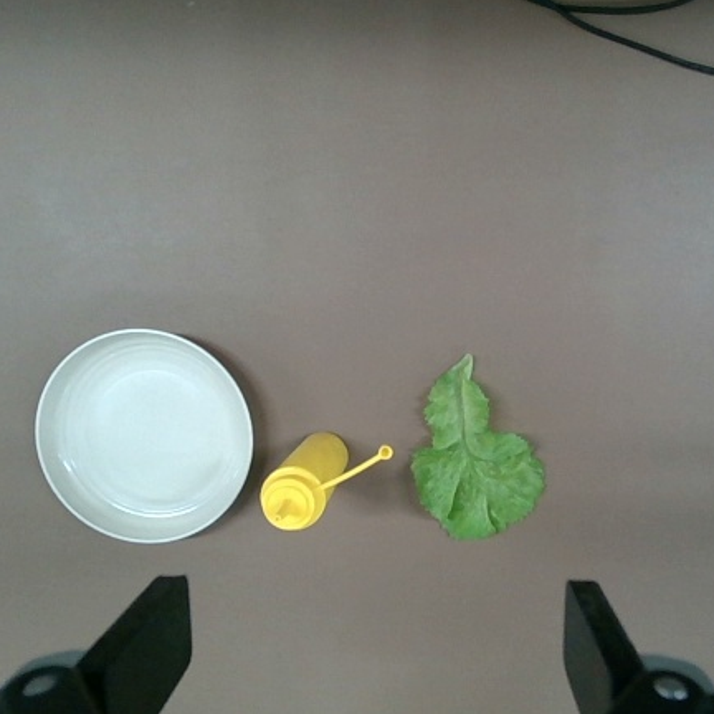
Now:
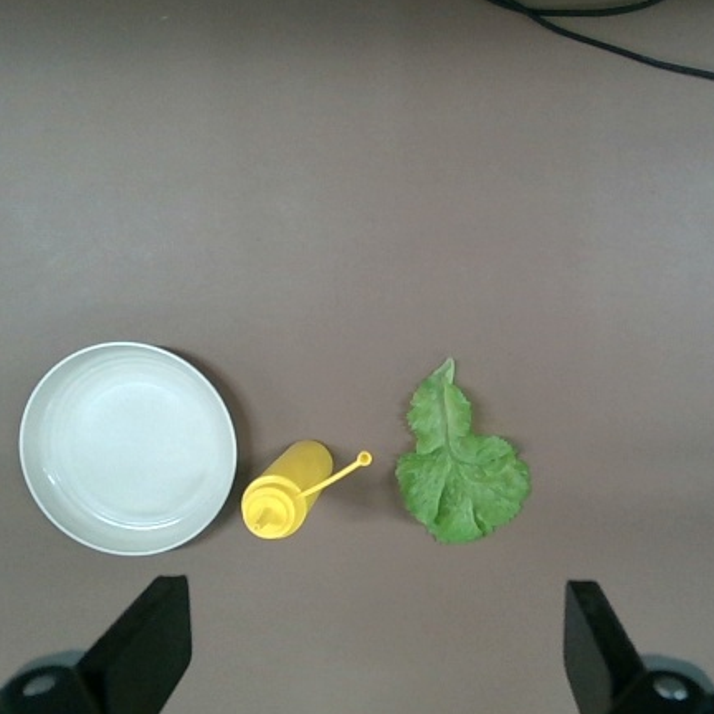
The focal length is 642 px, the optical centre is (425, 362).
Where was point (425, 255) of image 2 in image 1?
[447, 250]
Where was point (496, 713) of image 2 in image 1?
[504, 708]
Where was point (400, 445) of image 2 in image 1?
[417, 440]
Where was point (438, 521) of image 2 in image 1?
[452, 516]
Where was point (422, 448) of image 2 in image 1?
[438, 443]
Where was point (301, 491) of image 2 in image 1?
[321, 483]
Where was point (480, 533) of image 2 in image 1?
[493, 529]
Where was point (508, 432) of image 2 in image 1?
[525, 429]
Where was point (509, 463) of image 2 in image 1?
[525, 461]
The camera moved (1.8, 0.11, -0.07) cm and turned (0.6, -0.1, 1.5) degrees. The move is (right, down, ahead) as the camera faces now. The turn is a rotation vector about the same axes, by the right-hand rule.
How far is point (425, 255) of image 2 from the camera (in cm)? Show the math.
Same point in image 1: (447, 250)
Lens distortion: small
With the camera's turn undone = (447, 250) rotated by (-0.6, 0.1, -1.5) degrees = (445, 256)
Shift in x = 445 - 425 = 20 px
Pixels from centre = 445 - 425 = 20 px
Depth = (focal length × move right - pixels from centre × move ahead) / shift = (642 × 1.8 - 20 × (-0.07)) / 20 = (1155.6 - (-1.4)) / 20 = 1157 / 20 = 57.9 cm
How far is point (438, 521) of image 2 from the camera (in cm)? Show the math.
Same point in image 1: (452, 516)
Lens distortion: small
With the camera's turn undone = (452, 516) rotated by (-0.6, 0.1, -1.5) degrees = (457, 522)
Shift in x = 457 - 438 = 19 px
Pixels from centre = 457 - 425 = 32 px
Depth = (focal length × move right - pixels from centre × move ahead) / shift = (642 × 1.8 - 32 × (-0.07)) / 19 = (1155.6 - (-2.24)) / 19 = 1157.84 / 19 = 60.9 cm
